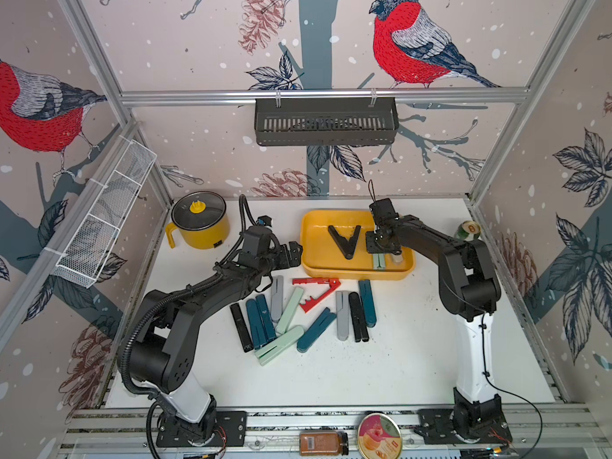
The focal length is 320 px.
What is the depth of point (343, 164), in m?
1.180
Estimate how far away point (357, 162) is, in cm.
117.1
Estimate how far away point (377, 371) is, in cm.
83.6
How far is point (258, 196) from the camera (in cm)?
127.1
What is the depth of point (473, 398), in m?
0.640
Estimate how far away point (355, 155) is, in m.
1.151
